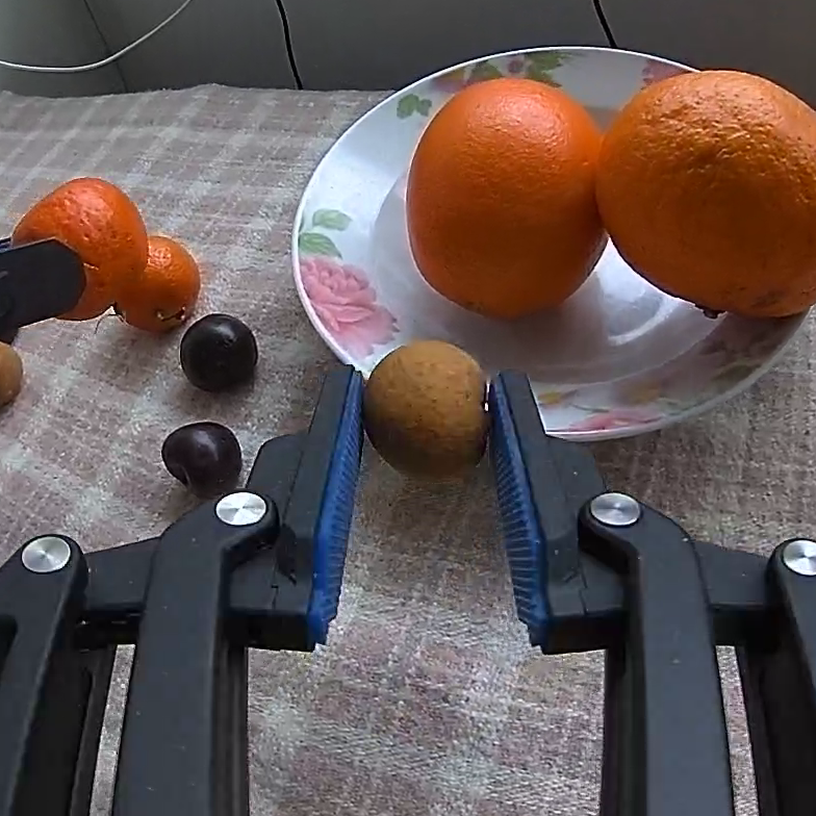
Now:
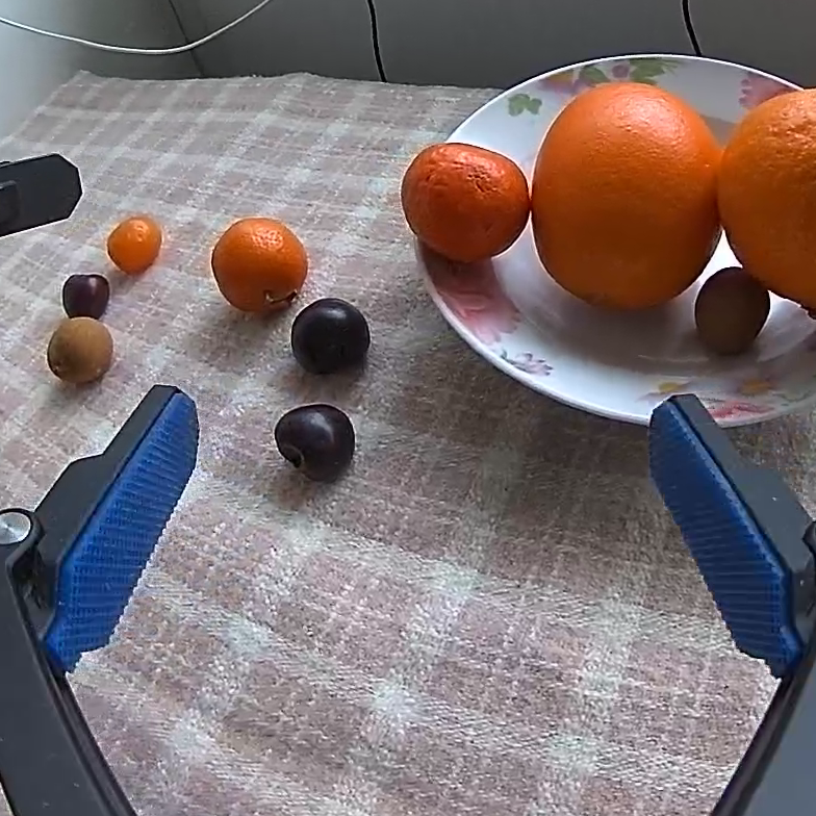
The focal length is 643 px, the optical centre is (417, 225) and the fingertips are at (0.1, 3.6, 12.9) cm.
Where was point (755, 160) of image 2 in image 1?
[627, 151]
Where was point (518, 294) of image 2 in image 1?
[398, 304]
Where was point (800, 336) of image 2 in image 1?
[698, 337]
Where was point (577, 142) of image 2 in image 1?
[447, 144]
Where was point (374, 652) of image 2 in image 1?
[262, 670]
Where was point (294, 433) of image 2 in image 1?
[180, 451]
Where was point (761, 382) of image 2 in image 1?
[651, 389]
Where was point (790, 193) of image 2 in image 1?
[664, 183]
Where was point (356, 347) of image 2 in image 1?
[243, 363]
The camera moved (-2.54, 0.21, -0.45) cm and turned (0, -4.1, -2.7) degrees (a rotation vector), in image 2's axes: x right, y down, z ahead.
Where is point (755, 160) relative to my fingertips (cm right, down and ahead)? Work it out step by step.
In image 1: (627, 151)
Lens distortion: too large to triangulate
Estimated depth ~ 14.7 cm
Right of the camera ~ 8.6 cm
Down from the camera ~ -1.7 cm
Offset = (right, down, depth) - fingertips = (8.6, -1.7, 14.7) - (0.1, 3.6, 12.9) = (8.5, -5.3, 1.8) cm
Is that point where the fingertips would close? no
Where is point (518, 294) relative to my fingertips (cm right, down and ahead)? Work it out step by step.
In image 1: (398, 304)
Lens distortion: small
With the camera's turn undone = (398, 304) rotated by (0, 4.1, 2.7) degrees = (440, 304)
Parallax in x = 440 - 518 = -78 px
Pixels from centre = 440 - 417 = 23 px
Depth = (focal length * move right - pixels from centre * move ahead) / parallax = (643 * (-2.54) - 23 * (-0.45)) / (-78) = (-1633.22 - (-10.35)) / (-78) = -1622.87 / (-78) = 20.8 cm
Right of the camera = (x - centre x) * depth / focal length = (518 - 417) * 20.8 / 643 = 3.3 cm
Down from the camera = (y - centre y) * depth / focal length = (294 - 225) * 20.8 / 643 = 2.2 cm
Offset = (right, down, depth) - fingertips = (3.3, 2.2, 20.8) - (0.1, 3.6, 12.9) = (3.2, -1.4, 7.9) cm
Is that point where the fingertips would close? no
